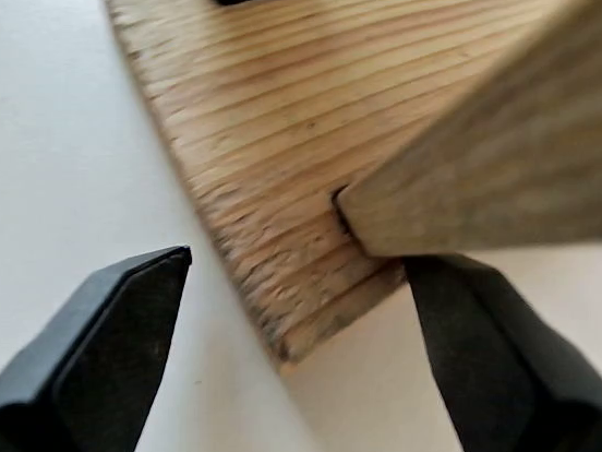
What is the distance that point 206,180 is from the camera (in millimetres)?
101

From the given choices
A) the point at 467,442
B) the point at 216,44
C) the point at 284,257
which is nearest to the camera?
the point at 467,442

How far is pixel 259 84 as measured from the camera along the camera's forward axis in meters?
0.117

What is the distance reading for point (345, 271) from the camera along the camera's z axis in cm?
9.2

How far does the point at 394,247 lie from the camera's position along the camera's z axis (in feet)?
0.271

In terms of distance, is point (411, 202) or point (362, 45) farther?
point (362, 45)

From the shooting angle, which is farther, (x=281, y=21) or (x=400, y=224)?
(x=281, y=21)

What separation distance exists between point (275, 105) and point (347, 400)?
99 millimetres

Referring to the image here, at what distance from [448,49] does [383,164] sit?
3.88 inches

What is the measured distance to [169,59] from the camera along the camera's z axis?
122 millimetres

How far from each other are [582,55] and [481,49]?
4.82 inches

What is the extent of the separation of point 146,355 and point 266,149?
0.220 ft

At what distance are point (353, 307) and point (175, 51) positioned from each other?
11.0 cm

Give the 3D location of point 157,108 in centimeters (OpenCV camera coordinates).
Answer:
(-4.8, -3.9, 11.4)

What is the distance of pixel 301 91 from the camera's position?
11.8 centimetres

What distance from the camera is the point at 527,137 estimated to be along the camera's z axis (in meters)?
0.047

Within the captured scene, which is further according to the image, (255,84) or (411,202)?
(255,84)

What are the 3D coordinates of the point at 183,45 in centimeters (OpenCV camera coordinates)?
(-4.3, -6.6, 12.4)

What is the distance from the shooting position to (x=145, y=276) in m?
0.074

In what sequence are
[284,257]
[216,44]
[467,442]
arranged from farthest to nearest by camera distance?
1. [216,44]
2. [284,257]
3. [467,442]

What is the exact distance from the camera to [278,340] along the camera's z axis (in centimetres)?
8.3

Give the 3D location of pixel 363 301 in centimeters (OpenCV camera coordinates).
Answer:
(1.7, 2.1, 8.9)

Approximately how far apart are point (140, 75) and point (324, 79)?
0.213 feet
